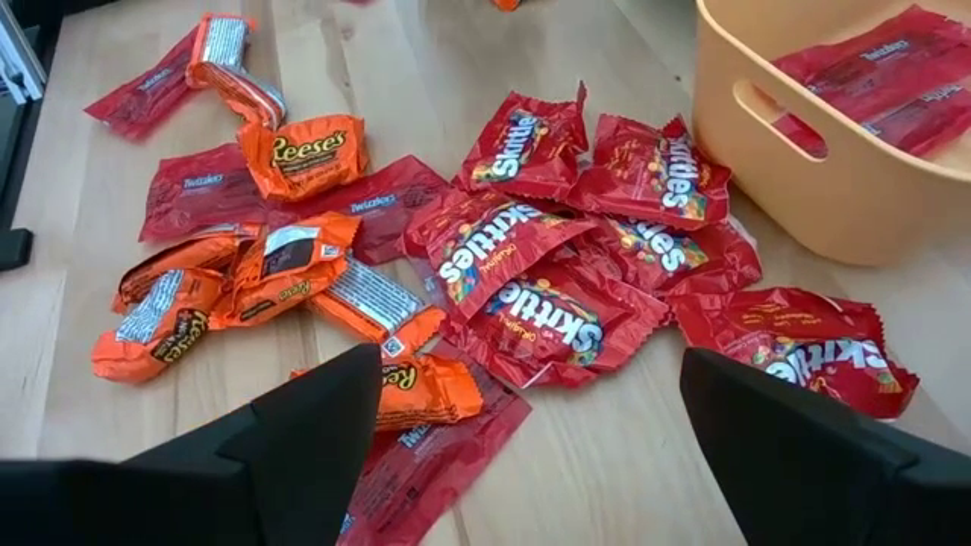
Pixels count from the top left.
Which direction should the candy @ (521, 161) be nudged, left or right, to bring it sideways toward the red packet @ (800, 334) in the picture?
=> right
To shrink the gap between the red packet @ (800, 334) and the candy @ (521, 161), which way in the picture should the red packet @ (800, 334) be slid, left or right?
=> left
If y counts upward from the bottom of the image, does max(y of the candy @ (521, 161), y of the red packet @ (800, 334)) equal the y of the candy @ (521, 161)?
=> yes
